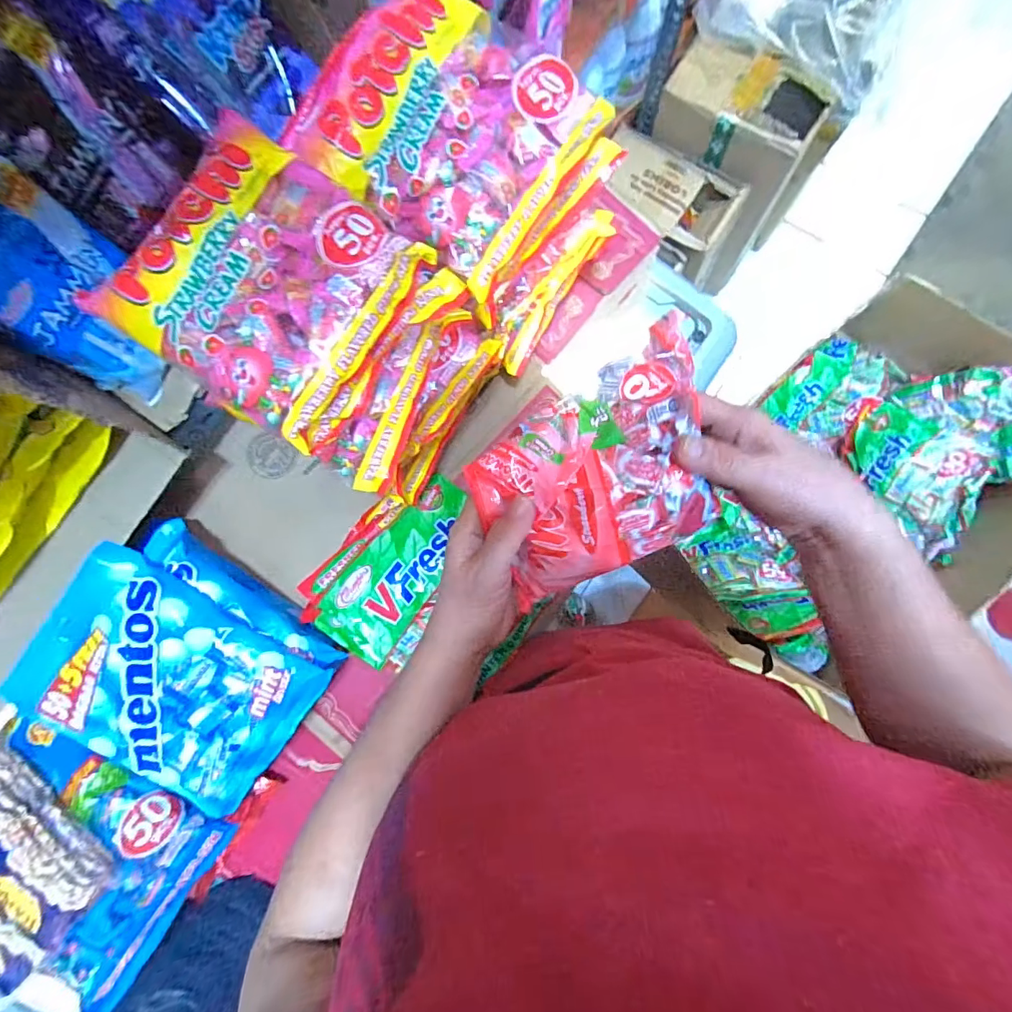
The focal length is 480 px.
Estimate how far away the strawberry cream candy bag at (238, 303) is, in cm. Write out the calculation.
Endpoints: (163, 215), (367, 356)
Physical size ≈ 15.7 cm
Apparent size = √((367 - 163)² + (356 - 215)²) = 248 px
Depth = focal length · physical size / apparent size = 480 · 15.7 / 248 = 30.4 cm
